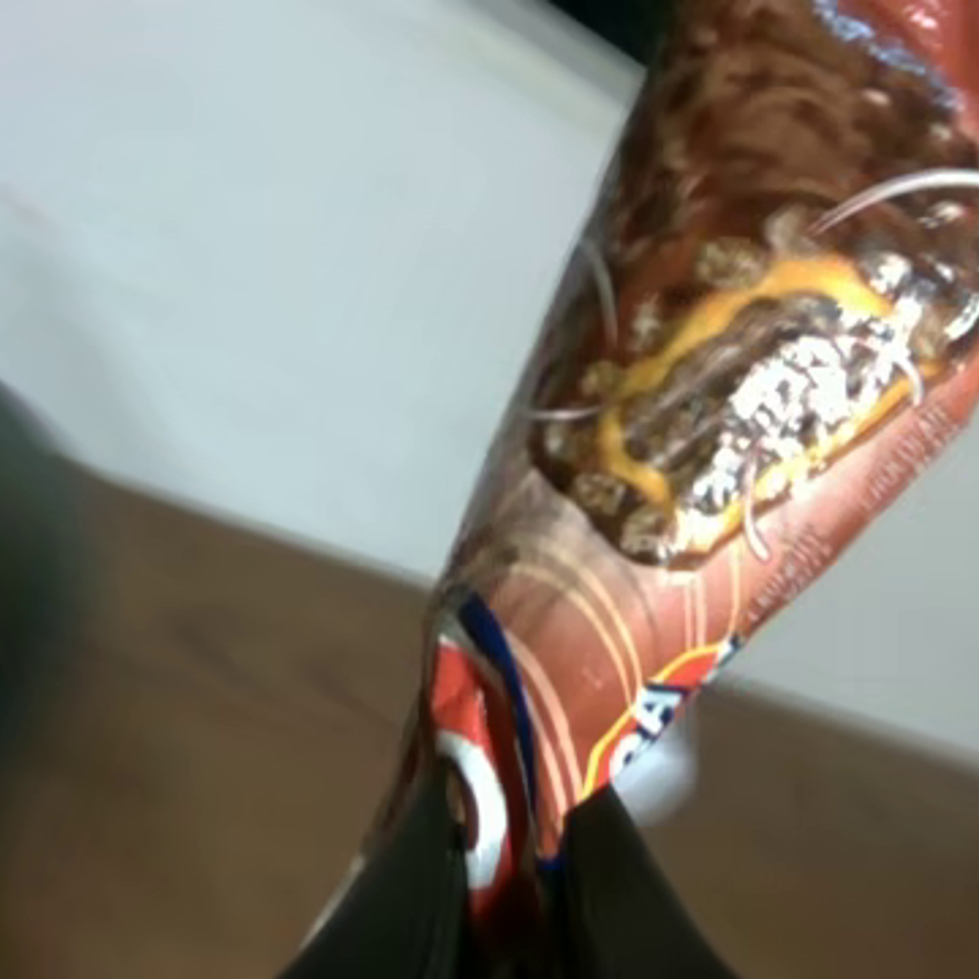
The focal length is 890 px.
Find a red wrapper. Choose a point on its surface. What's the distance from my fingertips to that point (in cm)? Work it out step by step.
Where the fingertips would meet: at (486, 802), depth ≈ 9.5 cm
Red wrapper: at (904, 161), depth ≈ 7.6 cm
Forward = object depth − fingertip depth = 7.6 − 9.5 = -1.9 cm
Right of the fingertips ≈ 3.7 cm
Down from the fingertips ≈ -6.2 cm
Total distance = √(forward² + right² + down²) = √((-1.9)² + 3.7² + (-6.2)²) = 7.5 cm
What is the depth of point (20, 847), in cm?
41.8
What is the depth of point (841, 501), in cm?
8.0
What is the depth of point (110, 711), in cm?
48.5
